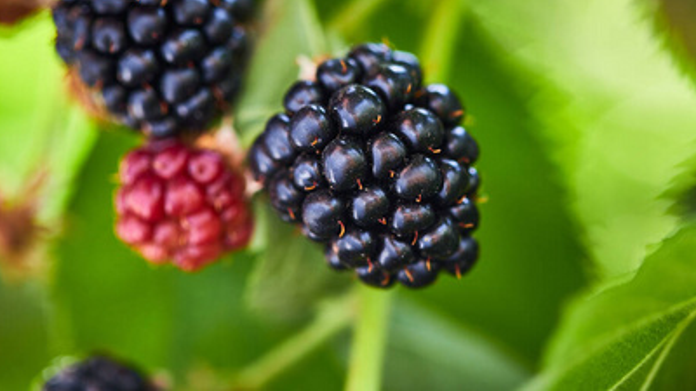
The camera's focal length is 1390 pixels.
The z-distance from the camera to the blackberry located at (374, 169) is 5 inches.
The estimated distance from the ripe black blackberry located at (164, 40) to the blackberry located at (374, 169) is 1 inch.
The ripe black blackberry located at (164, 40) has a depth from the camera of 6 inches.
